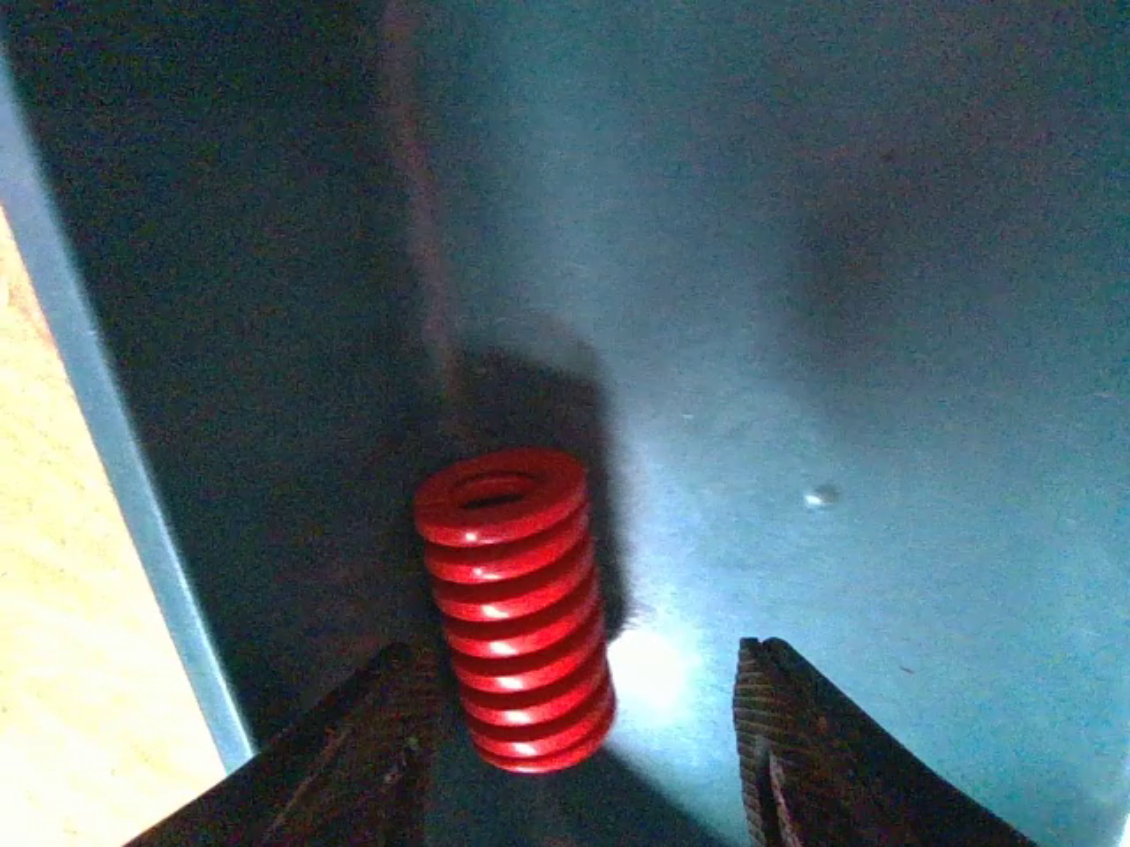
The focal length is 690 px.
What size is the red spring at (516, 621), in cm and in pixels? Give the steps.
Real size ≈ 5.7 cm
Edges: (494, 454), (536, 772)
Size in pixels = sqrt((536 - 494)^2 + (772 - 454)^2) = 321 px
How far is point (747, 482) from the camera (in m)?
0.130
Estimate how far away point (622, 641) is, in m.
0.146
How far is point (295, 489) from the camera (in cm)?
8.9
